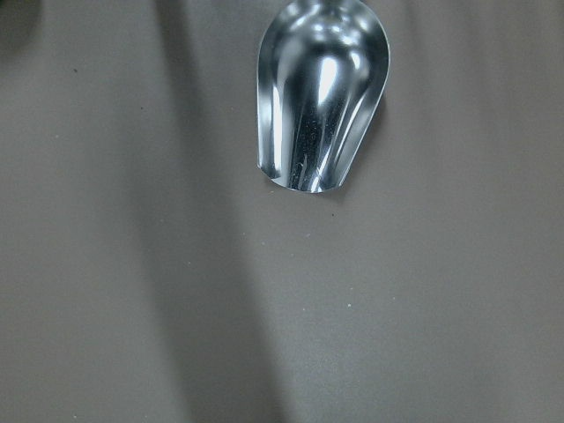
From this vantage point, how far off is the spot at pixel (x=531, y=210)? 0.339 m, roughly.
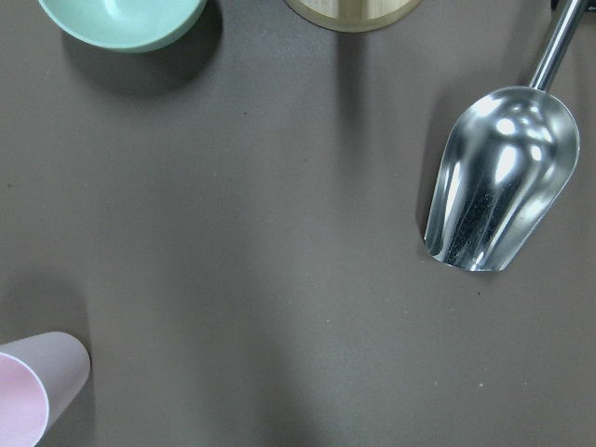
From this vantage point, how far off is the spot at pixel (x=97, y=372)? 0.371 m, roughly.
